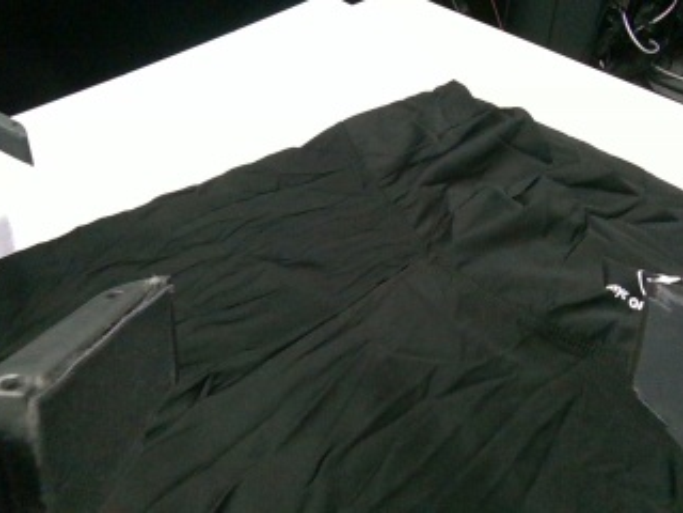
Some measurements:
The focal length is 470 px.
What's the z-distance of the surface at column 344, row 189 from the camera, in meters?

0.312

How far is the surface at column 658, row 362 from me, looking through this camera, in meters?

0.082

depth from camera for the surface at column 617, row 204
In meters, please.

0.266

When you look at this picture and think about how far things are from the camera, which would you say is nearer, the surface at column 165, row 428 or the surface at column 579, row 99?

surface at column 165, row 428

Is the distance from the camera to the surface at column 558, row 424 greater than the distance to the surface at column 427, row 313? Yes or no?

no

